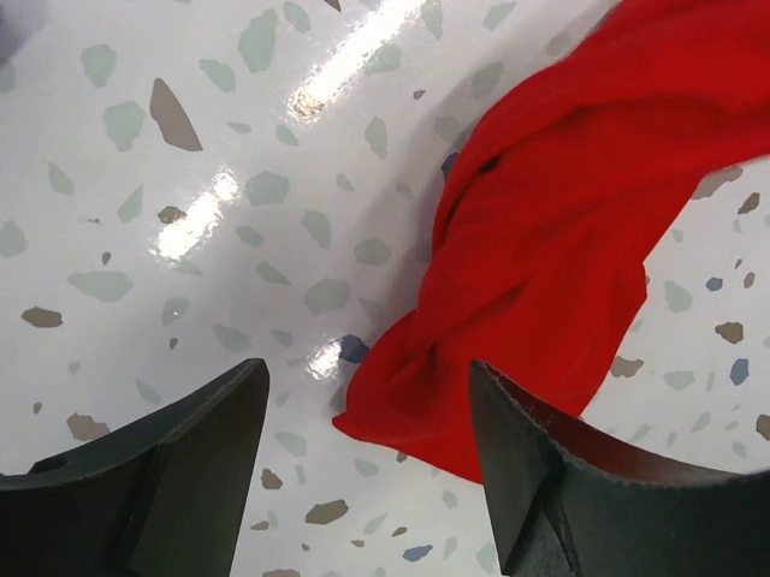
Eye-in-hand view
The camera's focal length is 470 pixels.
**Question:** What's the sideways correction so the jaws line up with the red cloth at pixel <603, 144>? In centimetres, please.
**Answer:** right by 8.6 cm

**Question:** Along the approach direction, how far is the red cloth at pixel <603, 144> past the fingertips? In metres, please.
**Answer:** 0.074 m

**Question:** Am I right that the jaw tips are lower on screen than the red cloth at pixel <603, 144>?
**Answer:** yes

